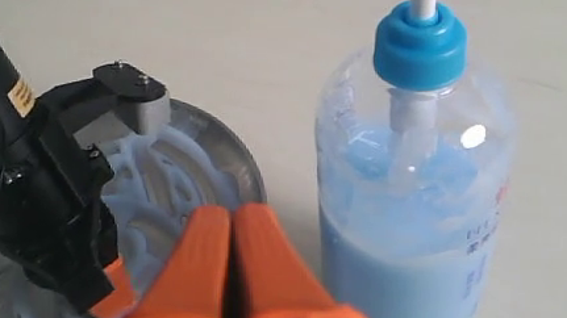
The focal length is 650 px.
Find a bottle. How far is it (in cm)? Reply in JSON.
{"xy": [413, 121], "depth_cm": 26.2}
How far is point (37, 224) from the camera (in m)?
0.344
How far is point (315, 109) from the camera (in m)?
0.525
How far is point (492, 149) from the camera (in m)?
0.266
